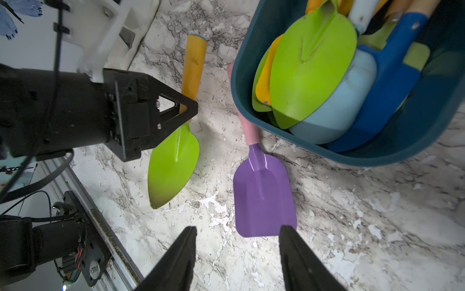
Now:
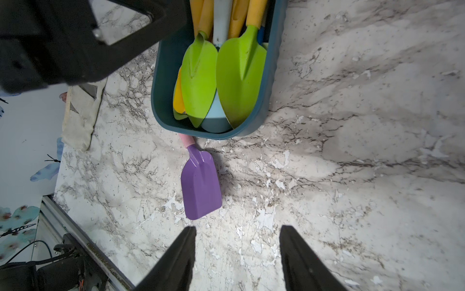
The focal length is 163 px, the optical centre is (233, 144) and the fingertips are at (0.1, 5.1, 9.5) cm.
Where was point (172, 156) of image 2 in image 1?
[221, 147]
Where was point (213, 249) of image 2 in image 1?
[257, 274]
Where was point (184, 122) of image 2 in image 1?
[261, 115]
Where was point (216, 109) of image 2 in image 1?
[323, 115]
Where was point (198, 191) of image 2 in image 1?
[253, 202]
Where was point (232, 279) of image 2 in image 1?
out of view
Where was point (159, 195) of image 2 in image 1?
[194, 187]
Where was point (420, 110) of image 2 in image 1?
out of view
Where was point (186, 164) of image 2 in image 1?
[241, 164]
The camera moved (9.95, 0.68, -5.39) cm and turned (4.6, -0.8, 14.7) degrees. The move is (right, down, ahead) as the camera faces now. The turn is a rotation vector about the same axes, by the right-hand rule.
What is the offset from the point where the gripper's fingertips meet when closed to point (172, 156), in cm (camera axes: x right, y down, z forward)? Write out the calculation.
In image 1: (221, 147)
Lens distortion: small
Corrected for the turn = (221, 147) rotated by (-4.6, 0.8, -14.7) degrees = (226, 163)
Shift in x = 226 - 172 = 54 px
Pixels from centre = 226 - 233 = -7 px
Depth = (focal length * move right - pixels from centre * move ahead) / shift = (163 * 9.95 - (-7) * (-5.39)) / 54 = (1621.85 - 37.73) / 54 = 1584.12 / 54 = 29.3 cm
Right of the camera ~ -10.9 cm
Down from the camera ~ 2.0 cm
Offset = (right, down, depth) - fingertips = (-10.9, 2.0, 29.3) - (0.1, 5.1, 9.5) = (-11.0, -3.1, 19.8) cm
Would the fingertips close on that exact spot? no
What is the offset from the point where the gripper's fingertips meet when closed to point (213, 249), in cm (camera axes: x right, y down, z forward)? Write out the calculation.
In image 1: (257, 274)
Lens distortion: small
Corrected for the turn = (257, 274) rotated by (-4.6, 0.8, -14.7) degrees = (297, 286)
Shift in x = 297 - 213 = 84 px
Pixels from centre = 297 - 233 = 64 px
Depth = (focal length * move right - pixels from centre * move ahead) / shift = (163 * 9.95 - 64 * (-5.39)) / 84 = (1621.85 - (-344.96)) / 84 = 1966.81 / 84 = 23.4 cm
Right of the camera ~ -2.7 cm
Down from the camera ~ 14.1 cm
Offset = (right, down, depth) - fingertips = (-2.7, 14.1, 23.4) - (0.1, 5.1, 9.5) = (-2.8, 9.0, 13.9) cm
Would the fingertips close on that exact spot? no
